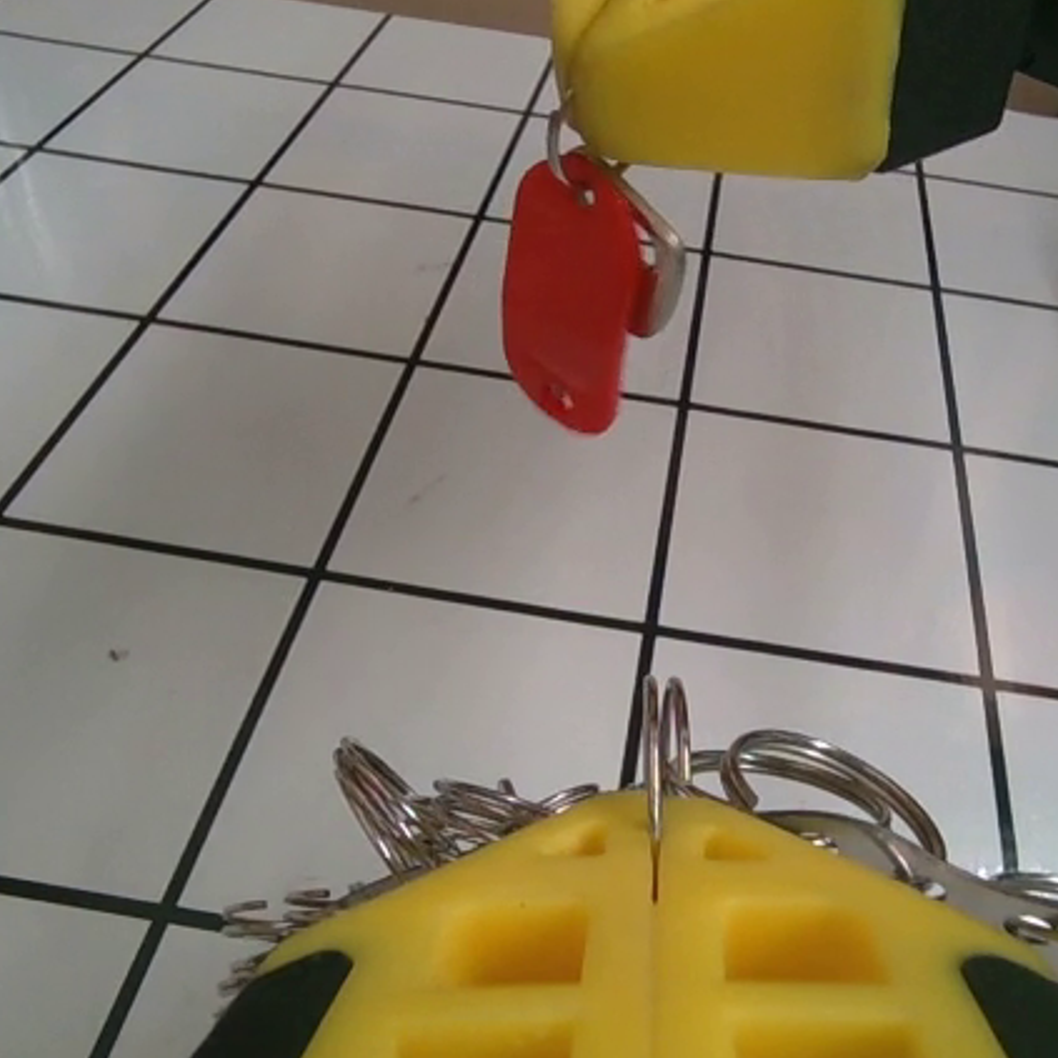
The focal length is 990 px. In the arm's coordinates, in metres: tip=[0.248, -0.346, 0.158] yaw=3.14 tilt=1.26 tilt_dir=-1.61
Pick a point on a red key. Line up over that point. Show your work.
Red key: at (579, 281)
Spot straight below the gripper: below the picture
Offset right in the picture ≈ -0.011 m
Offset up in the picture ≈ 0.069 m
Picture right, in the arm's axes = (cos(yaw), sin(yaw)) = (cos(3.14), sin(3.14)) = (-1.000, 0.002)
Picture up, in the arm's axes = (-sin(yaw), cos(yaw)) = (-0.002, -1.000)
Move = offset right × picture right + offset up × picture up = -0.011 × (-1.000, 0.002) + 0.069 × (-0.002, -1.000) = (0.011, -0.069) m
New position = tip + move = (0.248, -0.346) + (0.011, -0.069) = (0.259, -0.415) m
Distance to move = √(0.011² + (-0.069)²) = 0.070 m
Lined up to begin with (within 0.02 m)? 0.070 ≥ 0.02, so no
